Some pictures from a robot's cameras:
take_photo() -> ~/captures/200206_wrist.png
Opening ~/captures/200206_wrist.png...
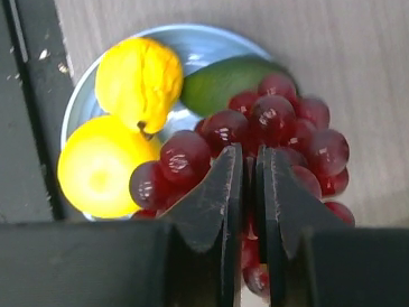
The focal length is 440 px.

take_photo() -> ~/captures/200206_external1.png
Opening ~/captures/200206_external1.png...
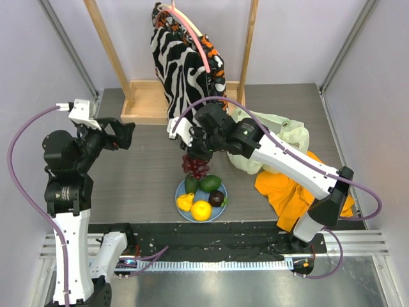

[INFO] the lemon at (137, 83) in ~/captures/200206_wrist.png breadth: 6.1 cm
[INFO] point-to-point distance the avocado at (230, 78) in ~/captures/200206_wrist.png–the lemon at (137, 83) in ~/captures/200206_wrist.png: 6.6 cm
